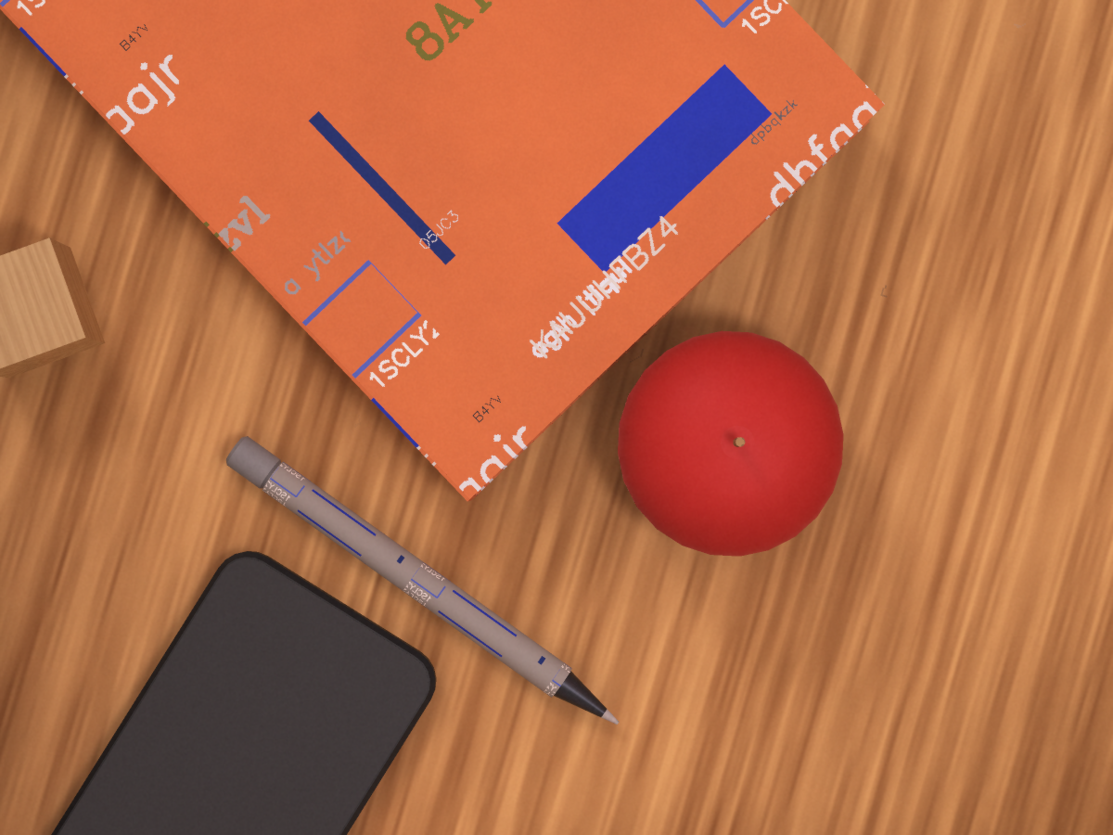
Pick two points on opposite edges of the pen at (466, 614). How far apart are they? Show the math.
Real size: about 13.7 cm
Opposite edges: (234, 448), (618, 723)
Size in the image = sqrt((618 - 234)^2 + (723 - 448)^2) = 472 px
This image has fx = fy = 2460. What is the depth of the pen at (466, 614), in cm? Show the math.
Distance from the camera = focal length * real size / size in the image = 2460 * 13.7 / 472 = 71.4 cm
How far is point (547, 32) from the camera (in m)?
0.69
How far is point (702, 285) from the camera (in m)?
0.72
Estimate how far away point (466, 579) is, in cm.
72.1
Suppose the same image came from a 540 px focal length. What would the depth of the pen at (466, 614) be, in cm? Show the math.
Distance from the camera = focal length * real size / size in the image = 540 * 13.7 / 472 = 15.7 cm
